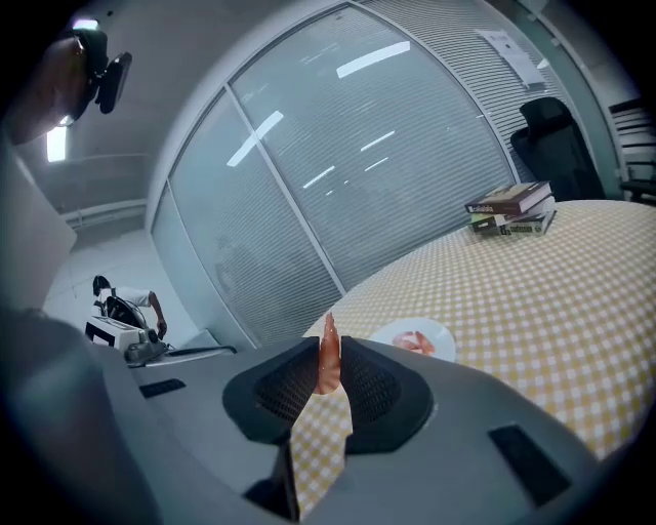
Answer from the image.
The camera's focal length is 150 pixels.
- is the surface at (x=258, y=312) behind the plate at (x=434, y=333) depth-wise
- yes
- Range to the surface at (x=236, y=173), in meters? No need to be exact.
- 0.81 meters
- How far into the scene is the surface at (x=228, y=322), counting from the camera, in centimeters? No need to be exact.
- 130 centimeters
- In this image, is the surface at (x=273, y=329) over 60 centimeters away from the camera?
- yes
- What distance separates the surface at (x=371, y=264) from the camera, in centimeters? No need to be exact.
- 76 centimeters
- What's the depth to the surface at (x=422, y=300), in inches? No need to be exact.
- 12 inches
